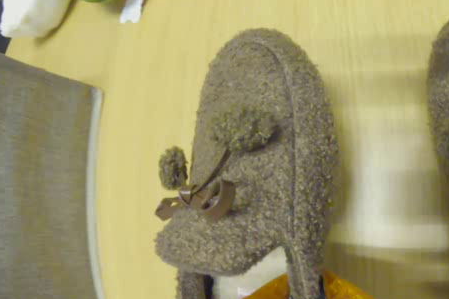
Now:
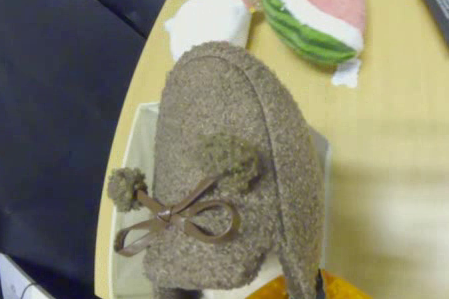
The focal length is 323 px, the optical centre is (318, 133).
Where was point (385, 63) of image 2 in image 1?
out of view
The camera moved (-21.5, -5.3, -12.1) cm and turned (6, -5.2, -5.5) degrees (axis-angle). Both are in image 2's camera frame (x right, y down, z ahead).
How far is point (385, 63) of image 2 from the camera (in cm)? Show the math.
In image 1: out of view, so can't triangulate
Depth by eye ≈ 45.6 cm
